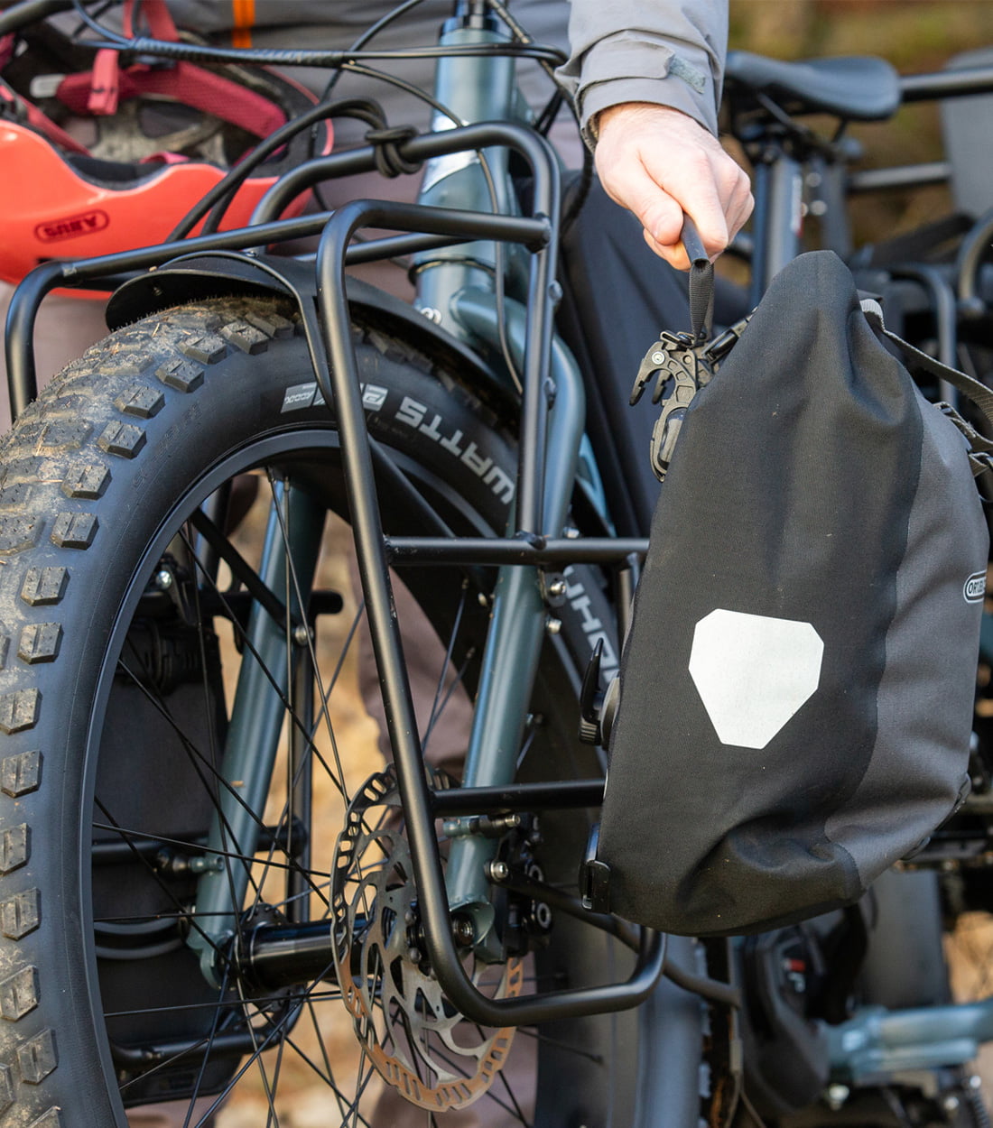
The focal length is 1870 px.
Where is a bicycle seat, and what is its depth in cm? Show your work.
Location: (821, 85)
Opposite edges: (728, 71), (899, 94)
Size in the image = √((899 − 728)² + (94 − 71)²) = 173 px
Physical size ≈ 16.6 cm
Distance from the camera = focal length × physical size / size in the image = 1870 × 16.6 / 173 = 179.4 cm
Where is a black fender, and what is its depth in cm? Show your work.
Location: (299, 285)
Opposite edges: (130, 279), (505, 380)
Size in the image = √((505 − 130)² + (380 − 279)²) = 388 px
Physical size ≈ 23.1 cm
Distance from the camera = focal length × physical size / size in the image = 1870 × 23.1 / 388 = 111.3 cm
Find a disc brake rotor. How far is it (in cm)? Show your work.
Location: (403, 969)
Opposite edges: (348, 807), (454, 1108)
Size in the image = √((454 − 348)² + (1108 − 807)²) = 319 px
Physical size ≈ 18.1 cm
Distance from the camera = focal length × physical size / size in the image = 1870 × 18.1 / 319 = 106.1 cm
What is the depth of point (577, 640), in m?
1.28
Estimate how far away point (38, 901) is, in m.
0.90
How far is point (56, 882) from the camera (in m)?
0.91
